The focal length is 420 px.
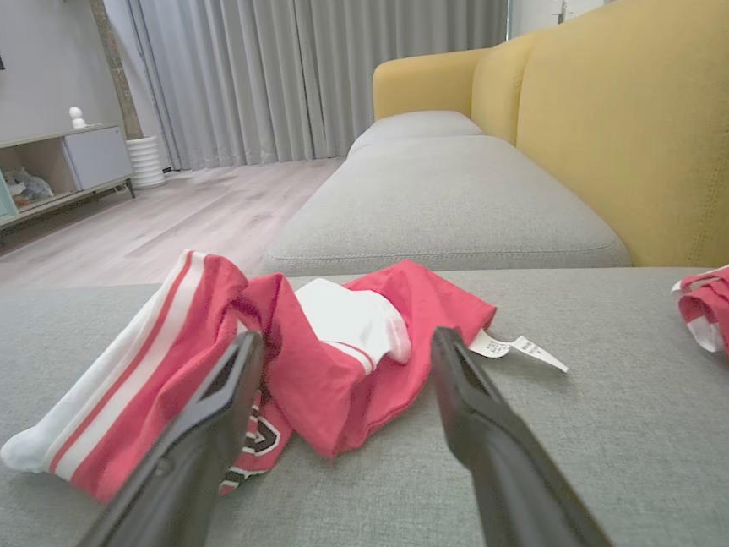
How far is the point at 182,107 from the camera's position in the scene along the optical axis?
12.193ft

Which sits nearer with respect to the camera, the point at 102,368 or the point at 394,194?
the point at 102,368

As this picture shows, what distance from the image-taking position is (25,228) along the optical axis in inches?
94.29

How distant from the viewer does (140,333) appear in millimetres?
202

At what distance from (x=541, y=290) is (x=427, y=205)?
0.351 meters

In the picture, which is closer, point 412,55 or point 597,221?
point 597,221

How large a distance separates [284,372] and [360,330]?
59 millimetres

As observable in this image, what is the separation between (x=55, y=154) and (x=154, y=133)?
134.4 centimetres

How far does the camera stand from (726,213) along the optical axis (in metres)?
0.504

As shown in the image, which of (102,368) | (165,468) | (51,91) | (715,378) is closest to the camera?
(165,468)

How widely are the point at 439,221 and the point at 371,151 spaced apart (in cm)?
74.1

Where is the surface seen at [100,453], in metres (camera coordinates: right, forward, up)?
(-0.126, 0.183, -0.085)

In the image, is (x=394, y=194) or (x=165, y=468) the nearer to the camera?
(x=165, y=468)

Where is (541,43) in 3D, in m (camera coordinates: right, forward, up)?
(0.523, 1.306, 0.679)

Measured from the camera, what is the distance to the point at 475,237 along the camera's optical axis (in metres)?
0.611

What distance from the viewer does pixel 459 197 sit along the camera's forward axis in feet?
2.380

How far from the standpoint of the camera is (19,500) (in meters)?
0.199

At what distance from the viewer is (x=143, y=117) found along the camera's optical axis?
11.292ft

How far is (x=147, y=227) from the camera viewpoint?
2195 mm

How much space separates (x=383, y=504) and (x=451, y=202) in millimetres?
581

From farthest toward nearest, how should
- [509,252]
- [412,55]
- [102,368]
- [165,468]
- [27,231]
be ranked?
[412,55] → [27,231] → [509,252] → [102,368] → [165,468]

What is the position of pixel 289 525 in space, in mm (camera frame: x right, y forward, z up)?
(-34, 179, -116)

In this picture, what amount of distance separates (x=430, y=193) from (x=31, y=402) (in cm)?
64.8
